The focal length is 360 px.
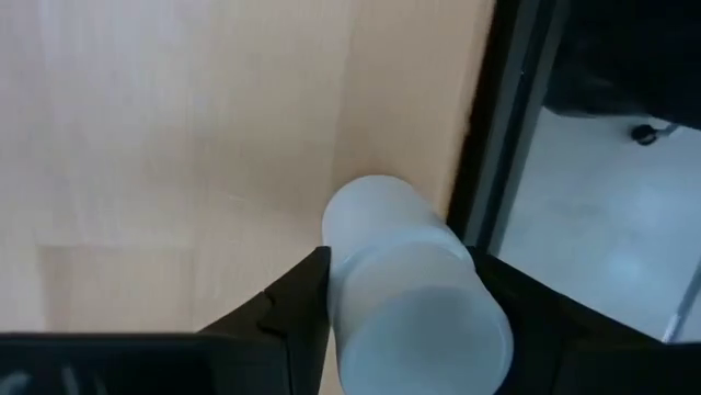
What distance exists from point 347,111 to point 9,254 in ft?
0.375

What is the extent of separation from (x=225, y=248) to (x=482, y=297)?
89 mm

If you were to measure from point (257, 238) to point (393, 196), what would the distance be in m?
0.052

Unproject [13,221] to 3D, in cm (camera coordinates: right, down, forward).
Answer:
(-10.3, 0.6, 10.6)

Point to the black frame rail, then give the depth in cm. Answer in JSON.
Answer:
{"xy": [506, 131], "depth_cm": 12.3}

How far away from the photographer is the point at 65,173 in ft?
0.344

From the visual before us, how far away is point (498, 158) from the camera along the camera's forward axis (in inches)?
4.96

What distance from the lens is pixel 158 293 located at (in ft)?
0.400

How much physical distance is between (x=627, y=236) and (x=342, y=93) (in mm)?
1135

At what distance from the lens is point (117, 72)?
100 mm

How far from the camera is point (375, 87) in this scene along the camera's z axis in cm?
11.7

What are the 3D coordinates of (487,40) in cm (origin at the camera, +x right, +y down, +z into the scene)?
(4.6, -5.5, 12.0)

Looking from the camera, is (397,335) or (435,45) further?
(435,45)

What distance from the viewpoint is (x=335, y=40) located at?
11.0 cm

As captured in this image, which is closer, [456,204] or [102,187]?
[102,187]

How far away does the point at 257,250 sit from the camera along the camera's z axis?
12.5 centimetres

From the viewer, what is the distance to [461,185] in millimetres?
133
